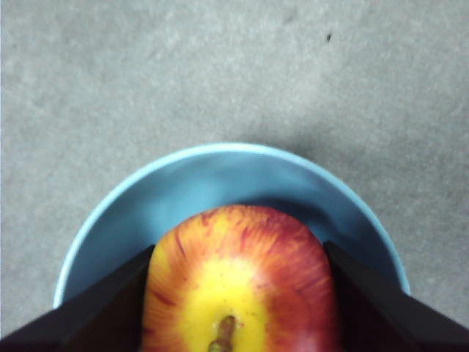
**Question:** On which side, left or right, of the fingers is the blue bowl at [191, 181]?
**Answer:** left

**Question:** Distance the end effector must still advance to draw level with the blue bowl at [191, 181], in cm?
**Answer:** 2.4

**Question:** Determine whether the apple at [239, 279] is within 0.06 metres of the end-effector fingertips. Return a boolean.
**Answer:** true

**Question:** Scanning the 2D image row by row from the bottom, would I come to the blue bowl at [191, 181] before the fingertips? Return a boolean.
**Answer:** false

